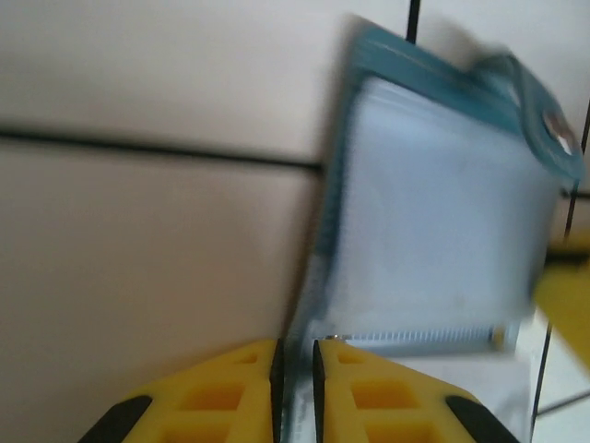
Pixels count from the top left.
From where the picture was taken, point x=104, y=423 is about 57 mm away.
Looking through the camera, point x=472, y=90 is about 108 mm away.
Seen from the camera, point x=437, y=281 lies at a depth of 112 mm.
Relative to the camera, point x=22, y=72 sits at a depth of 64 mm.
